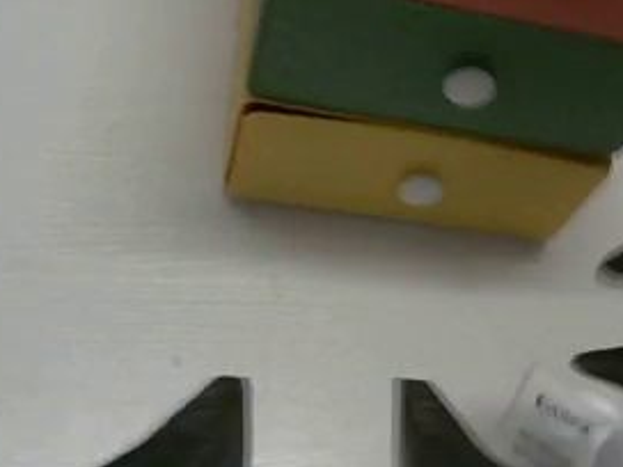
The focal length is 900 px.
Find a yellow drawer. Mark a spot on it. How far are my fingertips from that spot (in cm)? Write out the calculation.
Where the fingertips would meet: pixel (319, 398), depth ≈ 14.9 cm
Yellow drawer: pixel (310, 161), depth ≈ 43.3 cm
Forward = object depth - fingertip depth = 43.3 - 14.9 = 28.4 cm
Right of the fingertips ≈ -1.4 cm
Down from the fingertips ≈ -8.2 cm
Straight-line distance = √(forward² + right² + down²) = √(28.4² + (-1.4)² + (-8.2)²) = 29.6 cm
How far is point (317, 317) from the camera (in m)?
0.444
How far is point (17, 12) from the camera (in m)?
0.487
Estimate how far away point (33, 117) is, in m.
0.458
